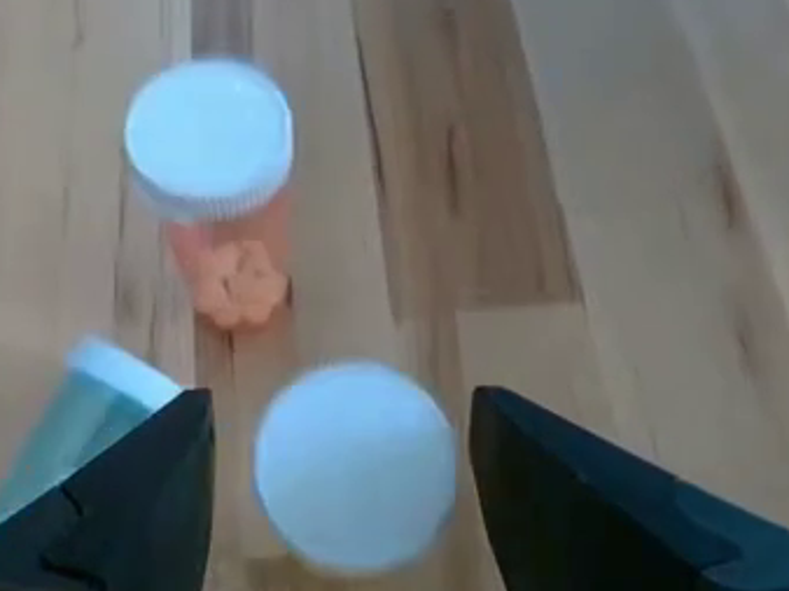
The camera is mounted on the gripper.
To place the upright pink-orange bottle at x=211, y=136 at the teal bottle at x=71, y=440, the robot would have to move it horizontally to the left in the image.
Vertical direction in the photo, the upright pink-orange bottle at x=211, y=136 to the teal bottle at x=71, y=440: down.
